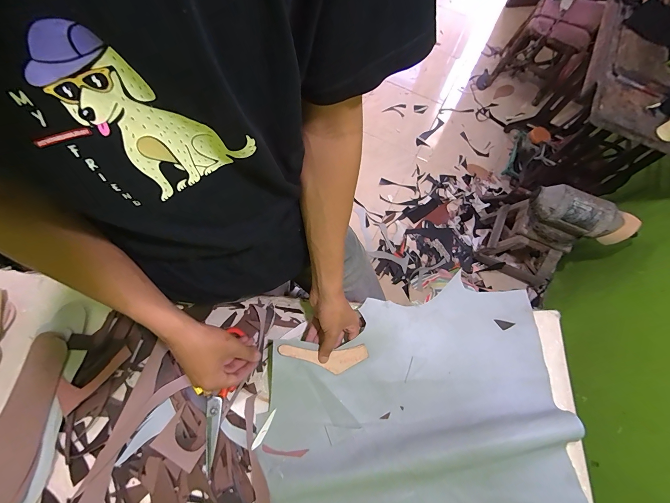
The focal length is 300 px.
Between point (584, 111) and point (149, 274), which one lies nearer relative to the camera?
point (149, 274)

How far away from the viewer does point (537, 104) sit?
5.314 ft

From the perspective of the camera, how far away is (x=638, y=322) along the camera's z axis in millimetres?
854

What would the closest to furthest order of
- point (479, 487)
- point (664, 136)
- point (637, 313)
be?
1. point (479, 487)
2. point (664, 136)
3. point (637, 313)

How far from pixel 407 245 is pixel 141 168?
3.999 ft

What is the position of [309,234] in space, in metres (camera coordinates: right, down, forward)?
(-0.036, -0.025, 0.434)

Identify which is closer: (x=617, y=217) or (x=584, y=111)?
(x=617, y=217)

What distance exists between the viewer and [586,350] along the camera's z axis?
0.94 m

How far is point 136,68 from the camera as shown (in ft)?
0.60

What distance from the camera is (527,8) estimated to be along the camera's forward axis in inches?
67.38

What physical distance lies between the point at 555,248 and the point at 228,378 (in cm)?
111.1

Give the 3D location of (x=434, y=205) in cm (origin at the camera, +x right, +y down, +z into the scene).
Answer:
(47.7, -22.0, 143.0)

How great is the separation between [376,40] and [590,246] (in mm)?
1274

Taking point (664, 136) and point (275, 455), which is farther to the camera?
point (664, 136)

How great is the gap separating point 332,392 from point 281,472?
0.14 m

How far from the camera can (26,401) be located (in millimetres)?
482

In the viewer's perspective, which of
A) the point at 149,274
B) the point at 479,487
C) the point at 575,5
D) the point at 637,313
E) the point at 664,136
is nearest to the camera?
the point at 149,274

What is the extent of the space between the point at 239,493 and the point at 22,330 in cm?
46.4

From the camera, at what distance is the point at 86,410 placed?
1.588ft

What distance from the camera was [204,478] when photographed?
459 mm

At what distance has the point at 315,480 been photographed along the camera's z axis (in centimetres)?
45.0

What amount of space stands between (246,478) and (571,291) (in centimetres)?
127.2

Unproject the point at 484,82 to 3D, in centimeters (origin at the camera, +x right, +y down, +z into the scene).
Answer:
(84.0, -94.5, 167.6)
